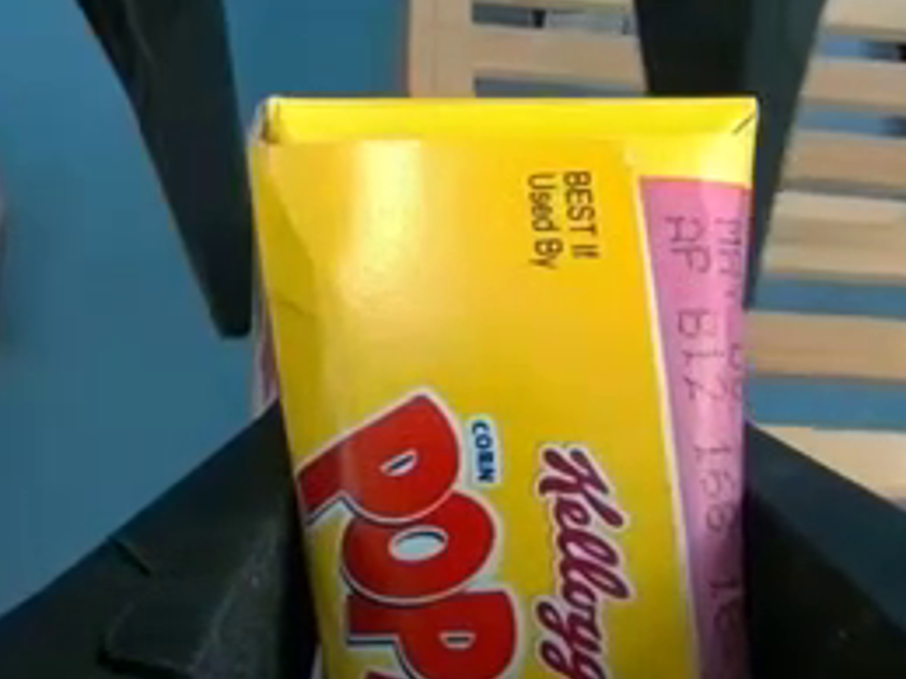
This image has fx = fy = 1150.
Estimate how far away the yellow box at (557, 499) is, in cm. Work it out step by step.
Physical size ≈ 3.2 cm
Edges: (300, 501), (741, 499)
Size in the image = √((741 - 300)² + (501 - 499)²) = 441 px
Distance from the camera = focal length × physical size / size in the image = 1150 × 3.2 / 441 = 8.3 cm
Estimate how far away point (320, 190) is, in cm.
8.3
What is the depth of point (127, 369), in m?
0.415
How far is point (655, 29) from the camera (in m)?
0.193
